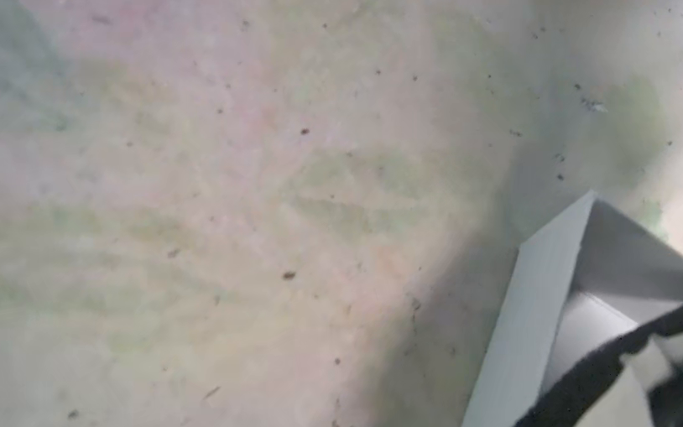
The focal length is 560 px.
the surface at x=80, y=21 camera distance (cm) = 12
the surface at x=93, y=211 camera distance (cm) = 11
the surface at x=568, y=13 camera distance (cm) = 17
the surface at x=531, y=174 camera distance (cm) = 15
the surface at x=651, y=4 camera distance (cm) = 20
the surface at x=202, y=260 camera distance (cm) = 11
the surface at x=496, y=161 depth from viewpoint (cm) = 15
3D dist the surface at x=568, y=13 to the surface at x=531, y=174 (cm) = 6
